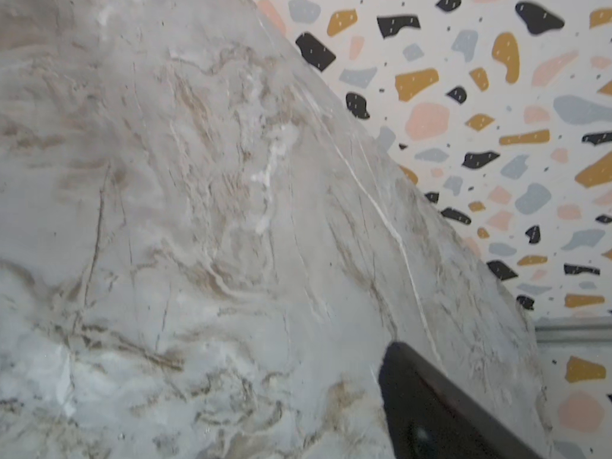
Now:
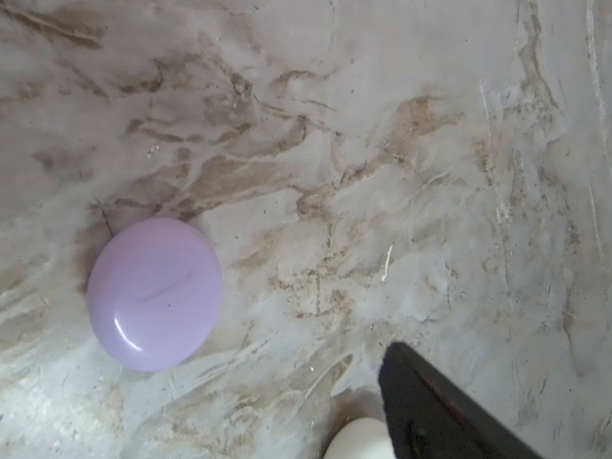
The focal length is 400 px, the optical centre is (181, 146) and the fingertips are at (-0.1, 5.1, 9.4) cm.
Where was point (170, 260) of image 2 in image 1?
out of view
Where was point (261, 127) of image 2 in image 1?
[258, 411]
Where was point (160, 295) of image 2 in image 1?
out of view
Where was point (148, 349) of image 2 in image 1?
out of view
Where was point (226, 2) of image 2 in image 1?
[237, 336]
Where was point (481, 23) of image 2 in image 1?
[363, 329]
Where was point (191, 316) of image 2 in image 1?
out of view
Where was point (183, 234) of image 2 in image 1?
out of view
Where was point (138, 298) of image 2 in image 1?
out of view
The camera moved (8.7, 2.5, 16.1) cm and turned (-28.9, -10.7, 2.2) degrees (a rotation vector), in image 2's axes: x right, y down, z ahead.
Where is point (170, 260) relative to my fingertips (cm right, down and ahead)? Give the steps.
Match in image 1: out of view, so can't triangulate
Estimated depth ≈ 13.9 cm
Right of the camera ≈ -0.4 cm
Down from the camera ≈ 3.7 cm
From the fingertips = (right, down, depth) - fingertips = (-0.4, 3.7, 13.9) - (-0.1, 5.1, 9.4) = (-0.3, -1.4, 4.5) cm
Would the fingertips close on that exact spot? no
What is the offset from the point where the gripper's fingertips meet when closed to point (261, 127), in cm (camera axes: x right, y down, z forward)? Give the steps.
Match in image 1: (258, 411)
Lens distortion: small
Without the rotation = (258, 411) rotated by (28.9, 10.7, -2.2) degrees = (326, 180)
Disparity in x = 326 - 261 = 65 px
Pixels from centre = 326 - 181 = 145 px
Depth = (focal length × move right - pixels from centre × move ahead) / disparity = (400 × 8.7 - 145 × 16.1) / 65 = (3480 - 2334.5) / 65 = 1145.5 / 65 = 17.6 cm
Right of the camera = (x - centre x) × depth / focal length = (261 - 181) × 17.6 / 400 = 3.5 cm
Down from the camera = (y - centre y) × depth / focal length = (127 - 146) × 17.6 / 400 = -0.8 cm
From the fingertips = (right, down, depth) - fingertips = (3.5, -0.8, 17.6) - (-0.1, 5.1, 9.4) = (3.6, -5.9, 8.2) cm
Would the fingertips close on that exact spot? no
